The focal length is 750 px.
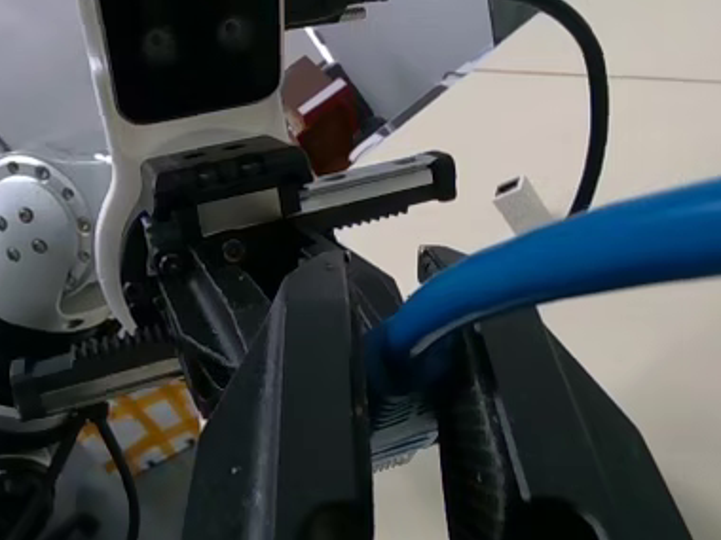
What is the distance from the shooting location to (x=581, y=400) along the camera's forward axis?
0.224 ft

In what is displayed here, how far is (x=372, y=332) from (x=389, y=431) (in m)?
0.01

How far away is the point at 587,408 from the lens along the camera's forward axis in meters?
0.07

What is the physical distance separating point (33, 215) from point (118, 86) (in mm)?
114

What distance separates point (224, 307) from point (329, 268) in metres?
0.06

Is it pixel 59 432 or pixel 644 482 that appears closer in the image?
pixel 644 482

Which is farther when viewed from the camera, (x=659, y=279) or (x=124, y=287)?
(x=124, y=287)

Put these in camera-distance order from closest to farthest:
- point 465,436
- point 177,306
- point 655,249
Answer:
1. point 655,249
2. point 465,436
3. point 177,306

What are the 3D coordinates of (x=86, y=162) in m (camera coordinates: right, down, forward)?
(-0.096, -0.038, 0.254)

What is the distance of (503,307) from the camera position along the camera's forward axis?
0.06 meters

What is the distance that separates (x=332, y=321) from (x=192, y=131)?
0.11 metres

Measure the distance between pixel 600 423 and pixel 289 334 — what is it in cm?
2.9

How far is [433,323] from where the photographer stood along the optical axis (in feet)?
0.23

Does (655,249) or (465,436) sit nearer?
(655,249)

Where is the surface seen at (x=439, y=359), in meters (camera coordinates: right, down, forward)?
(0.008, 0.009, 0.076)

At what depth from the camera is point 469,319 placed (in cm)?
6.6

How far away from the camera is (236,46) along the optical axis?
0.16 m

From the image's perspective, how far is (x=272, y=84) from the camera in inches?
6.87

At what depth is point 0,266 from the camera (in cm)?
26.0

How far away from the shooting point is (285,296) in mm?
77

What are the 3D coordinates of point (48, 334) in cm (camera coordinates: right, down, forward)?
(-11.9, 2.5, 27.9)

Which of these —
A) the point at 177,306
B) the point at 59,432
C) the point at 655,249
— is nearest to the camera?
the point at 655,249
